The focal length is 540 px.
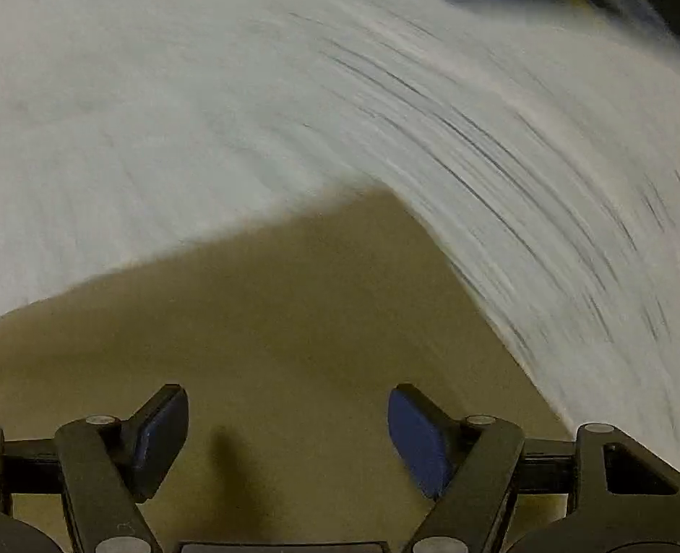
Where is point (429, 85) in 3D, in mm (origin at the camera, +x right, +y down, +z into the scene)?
(55, -113, 304)

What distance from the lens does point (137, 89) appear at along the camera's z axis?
31.6cm

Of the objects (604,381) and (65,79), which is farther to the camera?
(65,79)

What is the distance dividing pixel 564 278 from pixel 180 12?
32.0 centimetres

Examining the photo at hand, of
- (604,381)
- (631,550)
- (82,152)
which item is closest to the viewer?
(631,550)

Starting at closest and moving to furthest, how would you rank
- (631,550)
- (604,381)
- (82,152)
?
(631,550), (604,381), (82,152)

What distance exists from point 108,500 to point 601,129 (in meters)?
0.306

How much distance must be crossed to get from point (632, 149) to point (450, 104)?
112 mm

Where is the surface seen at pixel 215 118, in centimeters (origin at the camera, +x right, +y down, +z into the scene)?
(-7.2, -9.4, 30.2)

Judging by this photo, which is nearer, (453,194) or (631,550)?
(631,550)

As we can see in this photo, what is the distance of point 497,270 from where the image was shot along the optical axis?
0.241 meters

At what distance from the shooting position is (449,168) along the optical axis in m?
0.270

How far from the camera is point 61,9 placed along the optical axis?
1.198 ft

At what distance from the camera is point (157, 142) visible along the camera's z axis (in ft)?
0.960

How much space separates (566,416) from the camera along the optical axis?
20.5cm

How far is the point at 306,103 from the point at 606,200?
0.586 ft

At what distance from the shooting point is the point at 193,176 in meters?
0.279

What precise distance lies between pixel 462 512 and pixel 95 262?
23.3 centimetres

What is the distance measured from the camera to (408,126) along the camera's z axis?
28.9cm

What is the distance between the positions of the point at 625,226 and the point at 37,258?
30.9 centimetres

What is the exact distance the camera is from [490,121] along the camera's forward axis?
0.285m

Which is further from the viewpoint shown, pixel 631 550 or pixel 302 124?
pixel 302 124

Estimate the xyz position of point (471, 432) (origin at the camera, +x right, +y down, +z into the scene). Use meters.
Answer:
(0.025, 0.029, 0.097)
